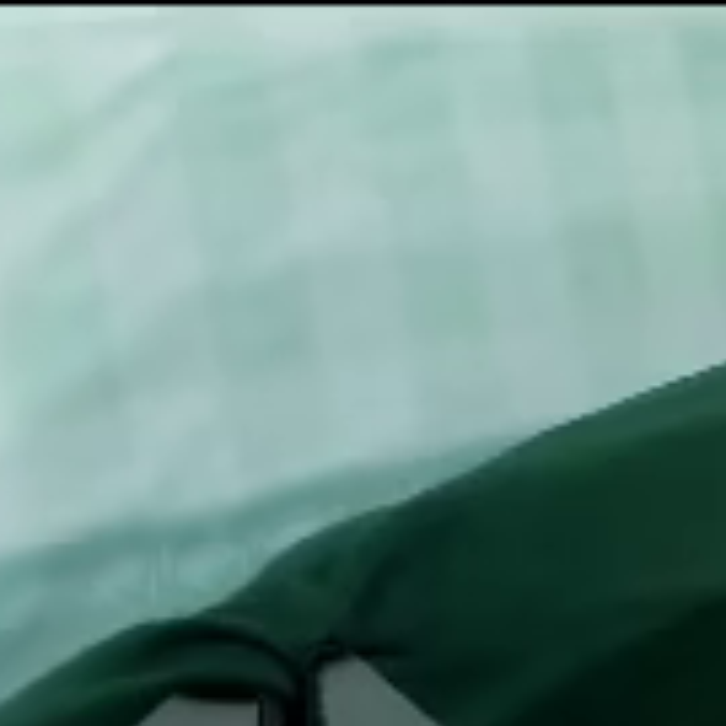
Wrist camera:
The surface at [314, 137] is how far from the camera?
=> About 50.4cm
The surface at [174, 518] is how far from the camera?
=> About 45.4cm
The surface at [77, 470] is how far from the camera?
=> About 44.3cm
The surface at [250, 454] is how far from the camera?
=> About 47.0cm
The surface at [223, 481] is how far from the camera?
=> About 46.4cm
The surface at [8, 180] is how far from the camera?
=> About 45.1cm
